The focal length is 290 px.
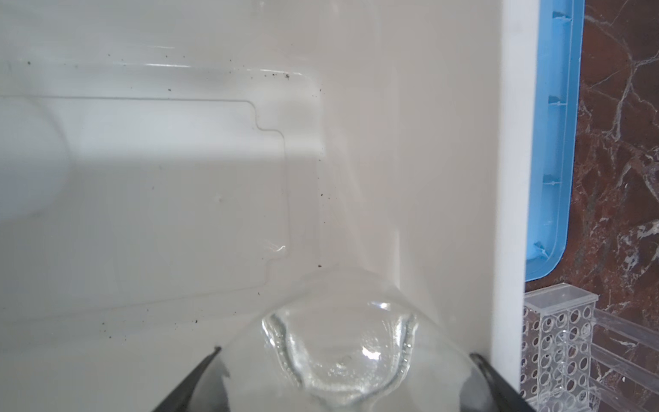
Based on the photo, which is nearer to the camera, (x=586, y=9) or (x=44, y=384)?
(x=44, y=384)

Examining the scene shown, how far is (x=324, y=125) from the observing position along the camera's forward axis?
0.235 m

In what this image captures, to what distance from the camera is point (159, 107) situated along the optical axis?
0.208 meters

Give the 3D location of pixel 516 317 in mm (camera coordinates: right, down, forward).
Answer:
(58, 32, 87)

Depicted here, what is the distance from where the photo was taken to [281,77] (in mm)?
224

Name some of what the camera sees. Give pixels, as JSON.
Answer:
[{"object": "round glass flask", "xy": [338, 389]}]

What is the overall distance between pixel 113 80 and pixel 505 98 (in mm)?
234

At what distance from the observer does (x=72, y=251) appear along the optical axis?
207 mm

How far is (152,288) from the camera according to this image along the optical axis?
0.727 feet

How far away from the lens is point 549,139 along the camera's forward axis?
288 mm

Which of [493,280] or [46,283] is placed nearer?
[493,280]

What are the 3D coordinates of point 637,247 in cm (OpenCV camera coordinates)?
(39.5, 4.9, 34.8)

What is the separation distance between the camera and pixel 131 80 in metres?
0.202

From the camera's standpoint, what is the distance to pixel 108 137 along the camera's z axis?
8.00 inches

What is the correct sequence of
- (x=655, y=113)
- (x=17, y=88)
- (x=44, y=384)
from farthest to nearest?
(x=655, y=113)
(x=44, y=384)
(x=17, y=88)

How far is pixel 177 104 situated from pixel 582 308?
423 mm

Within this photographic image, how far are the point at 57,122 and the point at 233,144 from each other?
107 millimetres

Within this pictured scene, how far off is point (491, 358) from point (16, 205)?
0.279 m
